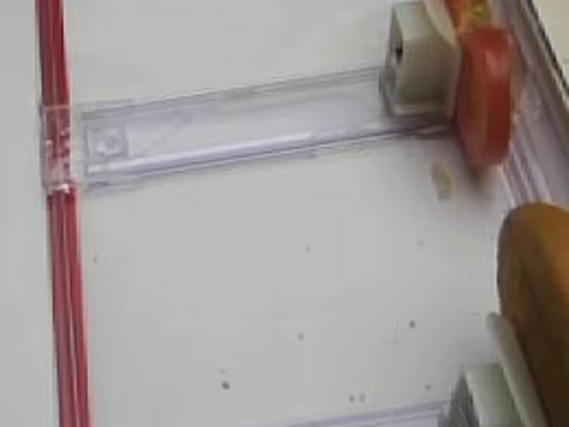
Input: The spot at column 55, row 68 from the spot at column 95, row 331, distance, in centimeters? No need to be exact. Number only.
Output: 12
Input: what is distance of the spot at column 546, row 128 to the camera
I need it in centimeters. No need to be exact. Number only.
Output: 40
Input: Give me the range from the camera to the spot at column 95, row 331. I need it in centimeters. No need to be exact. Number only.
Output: 36
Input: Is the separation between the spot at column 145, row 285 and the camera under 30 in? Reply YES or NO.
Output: YES
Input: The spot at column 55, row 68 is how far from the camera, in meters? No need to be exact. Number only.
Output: 0.43
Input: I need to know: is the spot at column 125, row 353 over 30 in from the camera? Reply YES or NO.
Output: NO
